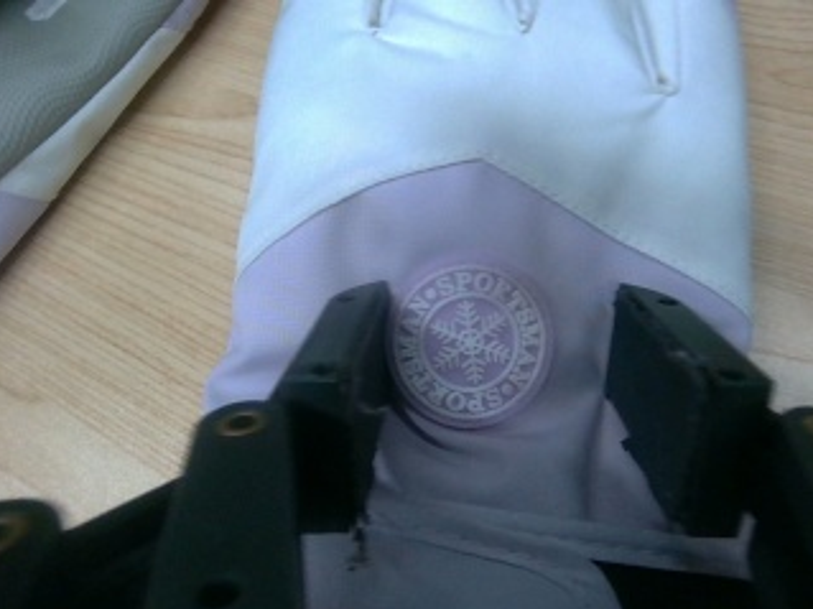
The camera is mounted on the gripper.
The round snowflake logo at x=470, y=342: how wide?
~1.0 in.
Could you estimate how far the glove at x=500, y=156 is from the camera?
~4.1 in.
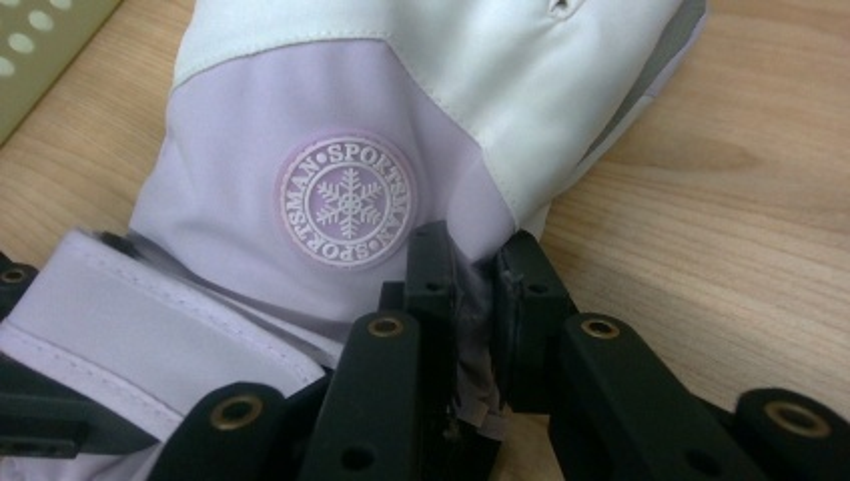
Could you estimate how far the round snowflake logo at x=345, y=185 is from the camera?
~3.5 in.
